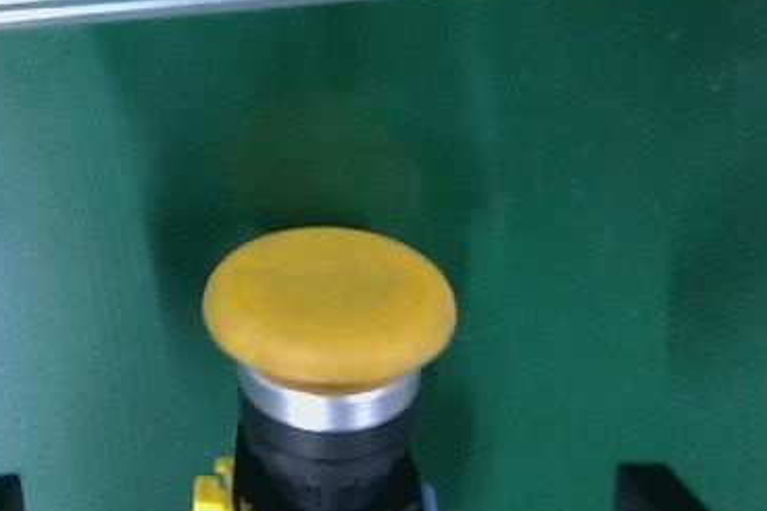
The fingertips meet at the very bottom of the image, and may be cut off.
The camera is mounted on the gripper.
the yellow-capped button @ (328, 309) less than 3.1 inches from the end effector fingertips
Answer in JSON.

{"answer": true}

